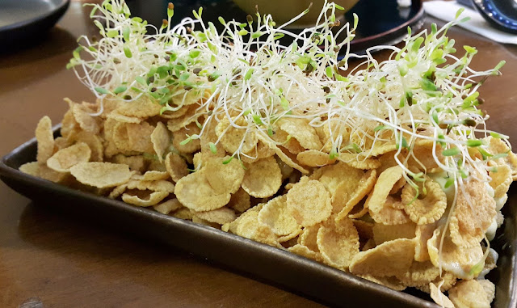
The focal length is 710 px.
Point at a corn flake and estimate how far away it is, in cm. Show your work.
Location: (384, 259)
Endpoints: (350, 269), (414, 251)
Size in pixels = √((414 − 350)² + (269 − 251)²) = 66 px
Real size ≈ 2.4 cm
Depth = focal length × real size ÷ size in pixels = 710 × 2.4 ÷ 66 = 25.8 cm
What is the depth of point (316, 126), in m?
0.298
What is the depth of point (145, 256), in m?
0.303
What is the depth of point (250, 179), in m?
0.302
